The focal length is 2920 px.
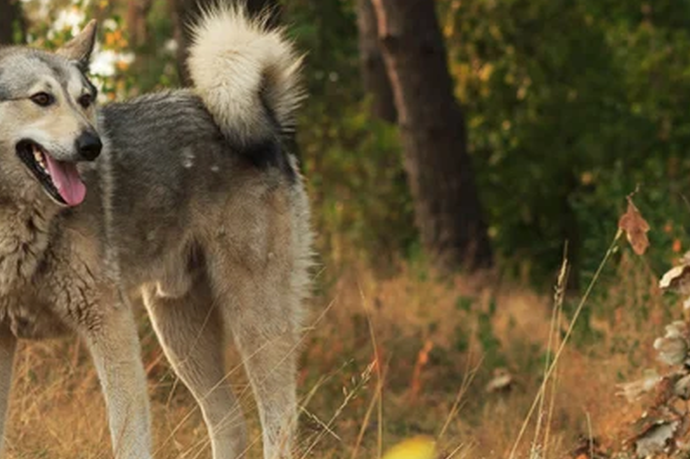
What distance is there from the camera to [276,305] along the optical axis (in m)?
12.8

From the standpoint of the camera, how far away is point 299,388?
1816 cm

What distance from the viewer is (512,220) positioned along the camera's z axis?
33.2m

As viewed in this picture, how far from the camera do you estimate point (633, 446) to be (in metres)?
12.3

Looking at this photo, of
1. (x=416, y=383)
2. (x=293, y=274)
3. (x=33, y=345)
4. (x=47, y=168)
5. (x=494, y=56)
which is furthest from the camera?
(x=494, y=56)

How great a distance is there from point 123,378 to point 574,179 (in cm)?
2241

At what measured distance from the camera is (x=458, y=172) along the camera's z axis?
28.1 metres

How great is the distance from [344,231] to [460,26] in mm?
3345

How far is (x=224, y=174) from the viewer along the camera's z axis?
1275cm

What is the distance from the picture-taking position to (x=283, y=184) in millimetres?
13054

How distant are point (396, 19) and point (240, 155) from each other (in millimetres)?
14697

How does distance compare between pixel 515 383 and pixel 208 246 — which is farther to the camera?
pixel 515 383

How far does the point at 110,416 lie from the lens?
11.4 meters

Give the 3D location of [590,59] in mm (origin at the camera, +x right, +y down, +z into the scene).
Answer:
(2790, -1933, 33329)

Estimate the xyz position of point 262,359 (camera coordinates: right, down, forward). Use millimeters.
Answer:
(-358, 566, 12710)

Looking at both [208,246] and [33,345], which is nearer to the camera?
[208,246]

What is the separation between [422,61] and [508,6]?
18.6 ft

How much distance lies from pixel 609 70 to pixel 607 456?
1979 centimetres

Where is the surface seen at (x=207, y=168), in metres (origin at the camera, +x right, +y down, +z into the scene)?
(-0.60, -0.26, 12.68)

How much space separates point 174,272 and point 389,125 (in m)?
20.4

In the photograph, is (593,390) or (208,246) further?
(593,390)

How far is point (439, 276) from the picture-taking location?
27.0 meters

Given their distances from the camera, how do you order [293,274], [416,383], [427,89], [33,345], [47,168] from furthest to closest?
[427,89], [416,383], [33,345], [293,274], [47,168]
